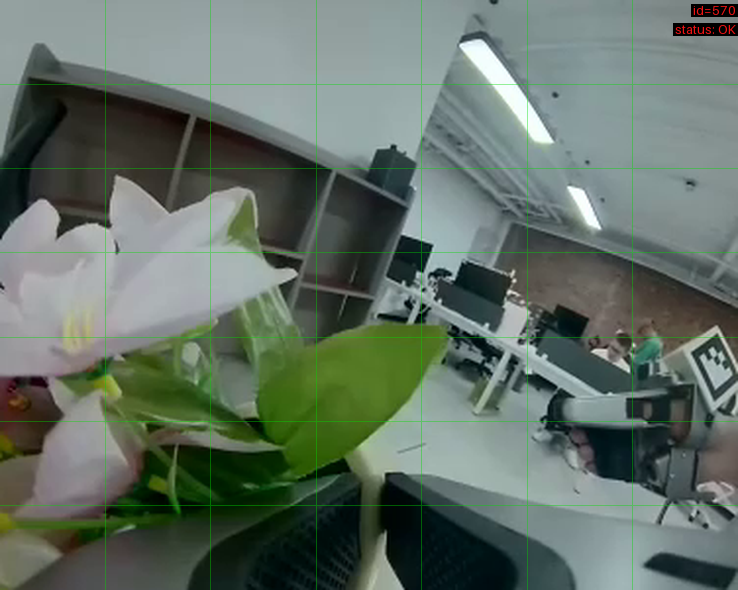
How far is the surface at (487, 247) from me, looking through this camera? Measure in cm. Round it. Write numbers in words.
five hundred twenty-seven centimetres
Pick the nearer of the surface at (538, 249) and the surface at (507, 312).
the surface at (507, 312)
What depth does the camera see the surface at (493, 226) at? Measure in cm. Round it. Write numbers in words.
five hundred twenty-three centimetres
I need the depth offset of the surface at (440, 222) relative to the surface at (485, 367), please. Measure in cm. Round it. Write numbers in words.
one hundred twenty-two centimetres
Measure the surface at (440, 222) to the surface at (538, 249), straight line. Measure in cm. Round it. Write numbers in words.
one hundred ninety-three centimetres
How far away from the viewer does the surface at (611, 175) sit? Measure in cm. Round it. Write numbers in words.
two hundred seventy-two centimetres
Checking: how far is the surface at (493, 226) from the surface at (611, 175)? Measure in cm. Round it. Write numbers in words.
two hundred fifty-four centimetres
